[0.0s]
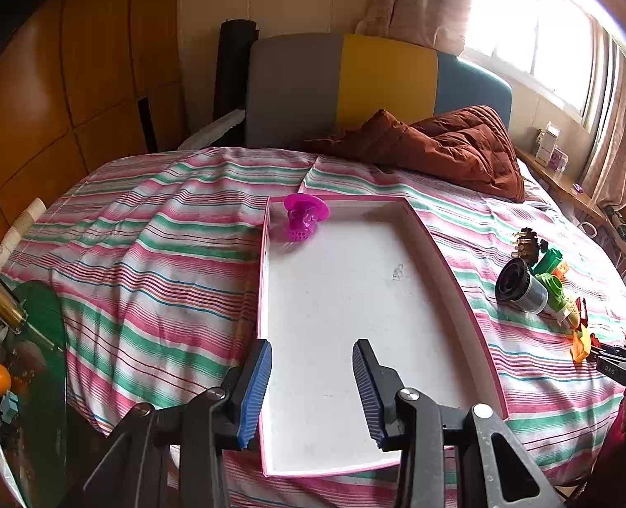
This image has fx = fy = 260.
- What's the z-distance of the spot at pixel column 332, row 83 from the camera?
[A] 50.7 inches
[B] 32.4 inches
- B
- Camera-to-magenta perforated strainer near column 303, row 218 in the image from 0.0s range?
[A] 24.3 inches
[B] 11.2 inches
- B
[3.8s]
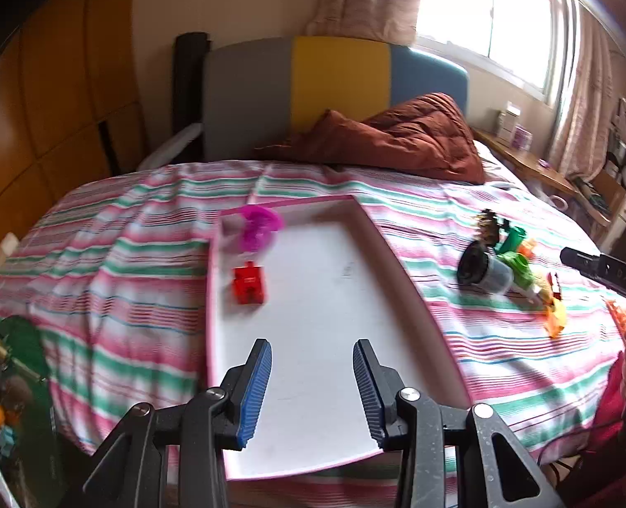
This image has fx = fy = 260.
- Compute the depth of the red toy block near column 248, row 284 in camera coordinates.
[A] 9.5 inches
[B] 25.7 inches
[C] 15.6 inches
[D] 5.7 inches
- A
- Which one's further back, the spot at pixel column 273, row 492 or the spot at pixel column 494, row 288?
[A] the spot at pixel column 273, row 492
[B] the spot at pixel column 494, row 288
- B
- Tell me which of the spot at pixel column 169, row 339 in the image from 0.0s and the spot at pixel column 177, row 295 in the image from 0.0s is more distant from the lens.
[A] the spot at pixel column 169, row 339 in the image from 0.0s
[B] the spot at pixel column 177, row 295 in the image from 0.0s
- B
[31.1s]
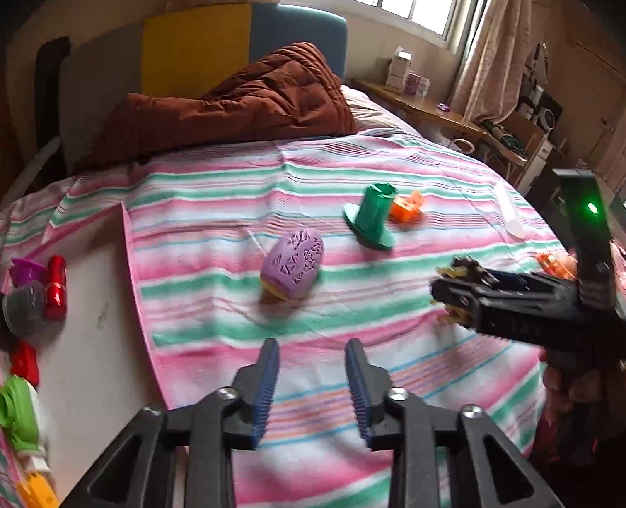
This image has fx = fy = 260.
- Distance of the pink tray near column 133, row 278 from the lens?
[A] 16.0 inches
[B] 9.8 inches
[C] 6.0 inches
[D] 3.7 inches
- C
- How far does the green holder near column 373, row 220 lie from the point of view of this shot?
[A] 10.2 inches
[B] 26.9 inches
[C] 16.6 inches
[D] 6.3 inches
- A
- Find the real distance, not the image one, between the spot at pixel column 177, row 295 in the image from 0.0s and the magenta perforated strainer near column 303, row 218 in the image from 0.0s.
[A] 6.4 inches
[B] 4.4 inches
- A
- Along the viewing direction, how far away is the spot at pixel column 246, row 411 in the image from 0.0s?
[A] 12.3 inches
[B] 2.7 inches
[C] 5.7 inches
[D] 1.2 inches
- B
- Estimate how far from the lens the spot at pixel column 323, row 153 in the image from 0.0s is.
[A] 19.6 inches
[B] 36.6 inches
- A
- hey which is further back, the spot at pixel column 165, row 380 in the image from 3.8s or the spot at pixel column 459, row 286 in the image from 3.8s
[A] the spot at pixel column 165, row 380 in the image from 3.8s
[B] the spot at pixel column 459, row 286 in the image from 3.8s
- B
